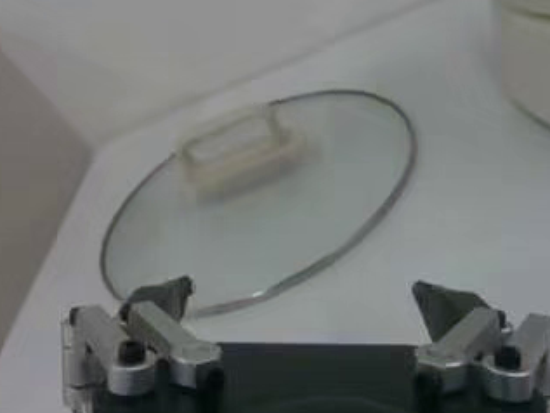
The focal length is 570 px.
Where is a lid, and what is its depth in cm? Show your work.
Location: (281, 181)
Opposite edges: (103, 273), (411, 129)
Size in the image = sqrt((411 - 103)^2 + (273 - 129)^2) = 340 px
Real size ≈ 27.4 cm
Distance from the camera = focal length * real size / size in the image = 570 * 27.4 / 340 = 45.9 cm
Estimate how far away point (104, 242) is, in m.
0.501
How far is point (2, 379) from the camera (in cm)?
40.6
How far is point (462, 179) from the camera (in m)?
0.381
